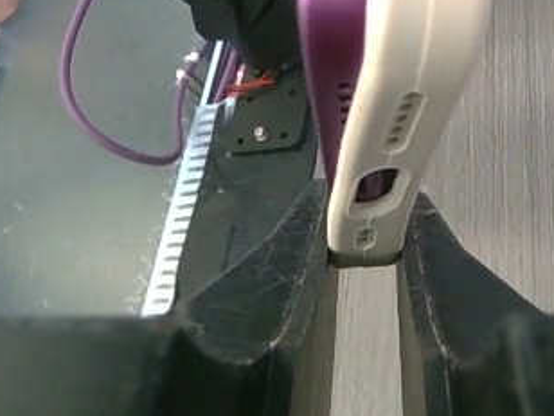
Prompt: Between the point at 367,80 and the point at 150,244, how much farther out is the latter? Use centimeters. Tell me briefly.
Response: In this image, the point at 150,244 is behind the point at 367,80 by roughly 51.0 centimeters.

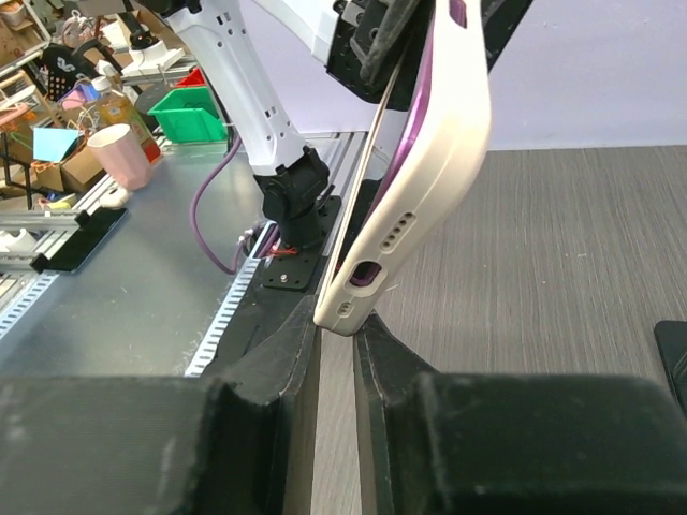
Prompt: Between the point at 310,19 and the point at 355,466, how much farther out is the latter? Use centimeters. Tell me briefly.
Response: In this image, the point at 355,466 is behind the point at 310,19 by roughly 7.5 centimeters.

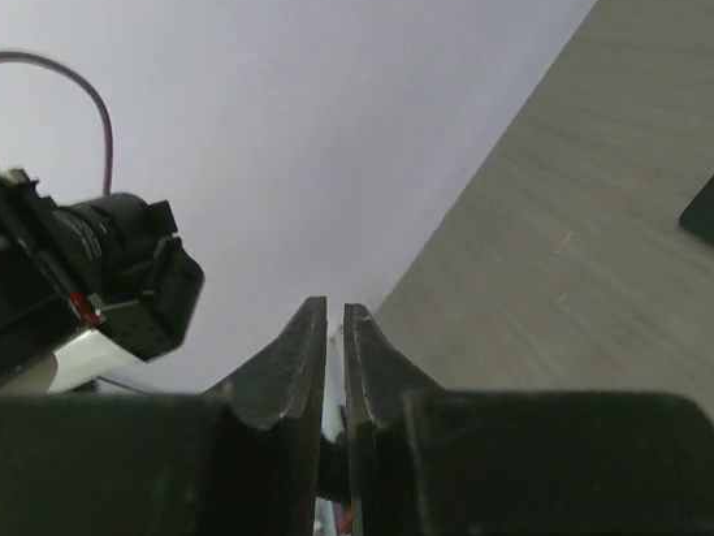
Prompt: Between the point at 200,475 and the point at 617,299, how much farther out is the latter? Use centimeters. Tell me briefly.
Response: In this image, the point at 617,299 is behind the point at 200,475 by roughly 39.2 centimeters.

